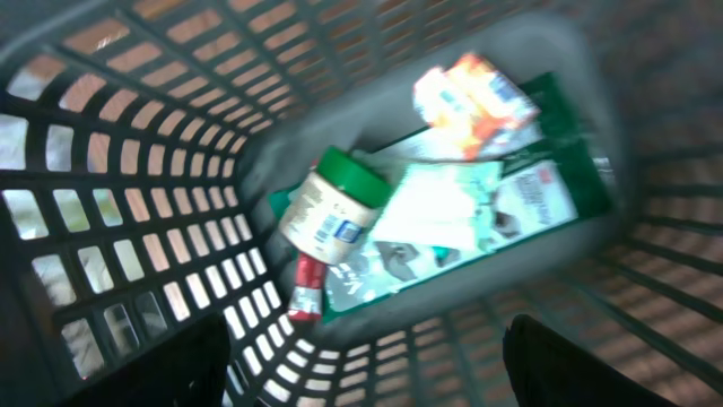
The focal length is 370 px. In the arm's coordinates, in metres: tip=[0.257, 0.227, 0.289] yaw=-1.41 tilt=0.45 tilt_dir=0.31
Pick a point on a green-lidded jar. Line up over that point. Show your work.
Green-lidded jar: at (331, 208)
Where the gripper would land: (381, 236)
Error right in the image ≈ -0.037 m
Error up in the image ≈ 0.027 m
Image right, in the arm's axes = (cos(yaw), sin(yaw)) = (cos(-1.41), sin(-1.41)) = (0.160, -0.987)
Image up, in the arm's axes = (-sin(yaw), cos(yaw)) = (0.987, 0.160)
Move = error right × image right + error up × image up = -0.037 × (0.160, -0.987) + 0.027 × (0.987, 0.160) = (0.021, 0.041) m
New position = tip + move = (0.257, 0.227) + (0.021, 0.041) = (0.278, 0.268) m
Distance to move = √(0.021² + 0.041²) = 0.046 m
Lined up before the move (within 0.02 m)? 0.046 ≥ 0.02, so no
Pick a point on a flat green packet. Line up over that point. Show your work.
Flat green packet: at (501, 215)
Where the gripper would land: (381, 236)
Error right in the image ≈ 0.111 m
Error up in the image ≈ 0.021 m
Image right, in the arm's axes = (cos(yaw), sin(yaw)) = (cos(-1.41), sin(-1.41)) = (0.160, -0.987)
Image up, in the arm's axes = (-sin(yaw), cos(yaw)) = (0.987, 0.160)
Move = error right × image right + error up × image up = 0.111 × (0.160, -0.987) + 0.021 × (0.987, 0.160) = (0.038, -0.106) m
New position = tip + move = (0.257, 0.227) + (0.038, -0.106) = (0.295, 0.121) m
Distance to move = √(0.038² + (-0.106)²) = 0.113 m
Lined up before the move (within 0.02 m)? 0.113 ≥ 0.02, so no
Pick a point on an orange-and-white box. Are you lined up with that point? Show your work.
Orange-and-white box: at (475, 95)
Where the gripper would land: (381, 236)
Error right in the image ≈ 0.075 m
Error up in the image ≈ 0.120 m
Image right, in the arm's axes = (cos(yaw), sin(yaw)) = (cos(-1.41), sin(-1.41)) = (0.160, -0.987)
Image up, in the arm's axes = (-sin(yaw), cos(yaw)) = (0.987, 0.160)
Move = error right × image right + error up × image up = 0.075 × (0.160, -0.987) + 0.120 × (0.987, 0.160) = (0.130, -0.055) m
New position = tip + move = (0.257, 0.227) + (0.130, -0.055) = (0.387, 0.172) m
Distance to move = √(0.130² + (-0.055)²) = 0.141 m
Lined up (within 0.02 m)? 0.141 ≥ 0.02, so no
